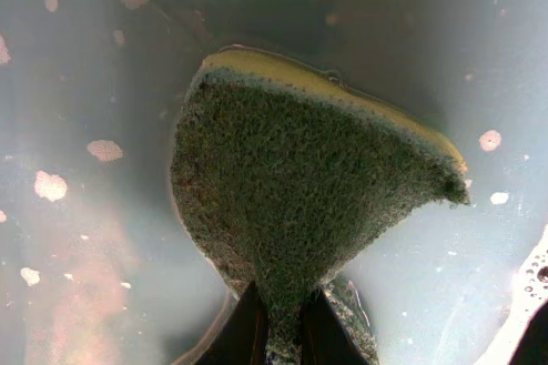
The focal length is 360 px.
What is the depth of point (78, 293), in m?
0.109
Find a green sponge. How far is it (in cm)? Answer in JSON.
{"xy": [306, 166], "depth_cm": 8.0}
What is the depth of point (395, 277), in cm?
11.3
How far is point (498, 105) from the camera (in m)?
0.095
